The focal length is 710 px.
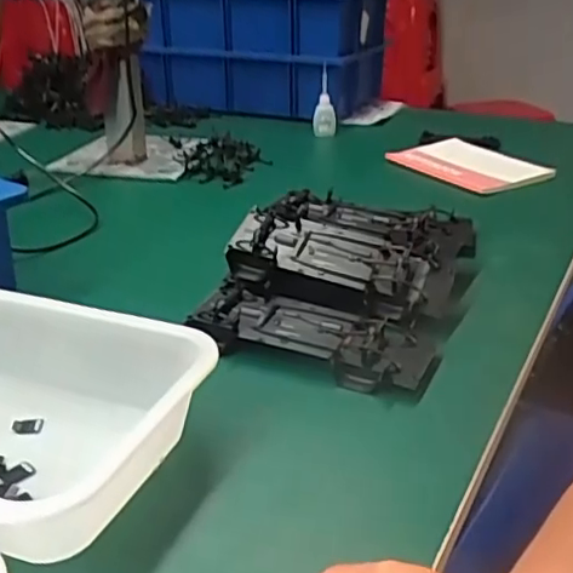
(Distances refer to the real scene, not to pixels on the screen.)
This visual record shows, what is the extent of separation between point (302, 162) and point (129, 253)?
0.41 m

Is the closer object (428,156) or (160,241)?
(160,241)

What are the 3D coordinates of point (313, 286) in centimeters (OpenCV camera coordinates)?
(2.3, 0.0, 59.7)

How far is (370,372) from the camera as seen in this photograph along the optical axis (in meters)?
0.52

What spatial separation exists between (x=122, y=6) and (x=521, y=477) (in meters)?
0.77

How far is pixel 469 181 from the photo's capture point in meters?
0.93

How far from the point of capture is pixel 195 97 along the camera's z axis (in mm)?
1331

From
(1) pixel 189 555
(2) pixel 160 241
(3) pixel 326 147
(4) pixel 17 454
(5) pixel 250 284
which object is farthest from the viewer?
(3) pixel 326 147

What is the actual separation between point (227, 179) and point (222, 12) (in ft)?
1.44

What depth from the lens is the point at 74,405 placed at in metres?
0.50

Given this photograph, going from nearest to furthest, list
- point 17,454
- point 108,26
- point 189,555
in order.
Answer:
point 189,555 → point 17,454 → point 108,26

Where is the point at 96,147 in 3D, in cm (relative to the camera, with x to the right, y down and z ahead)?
(-28.5, -20.9, 107.2)

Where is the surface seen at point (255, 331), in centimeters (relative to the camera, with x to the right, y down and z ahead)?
(-2.5, 3.5, 55.5)

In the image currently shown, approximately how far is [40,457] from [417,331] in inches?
11.57

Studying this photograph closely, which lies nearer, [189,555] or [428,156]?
[189,555]

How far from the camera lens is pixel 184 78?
1329 mm

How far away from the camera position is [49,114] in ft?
4.12

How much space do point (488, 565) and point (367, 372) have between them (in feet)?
1.23

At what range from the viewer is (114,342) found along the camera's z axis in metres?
0.49

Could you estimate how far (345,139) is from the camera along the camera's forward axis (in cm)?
121.7

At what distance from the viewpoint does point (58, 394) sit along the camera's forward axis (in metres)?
0.51

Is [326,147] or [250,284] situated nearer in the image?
[250,284]

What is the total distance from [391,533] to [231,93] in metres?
1.05
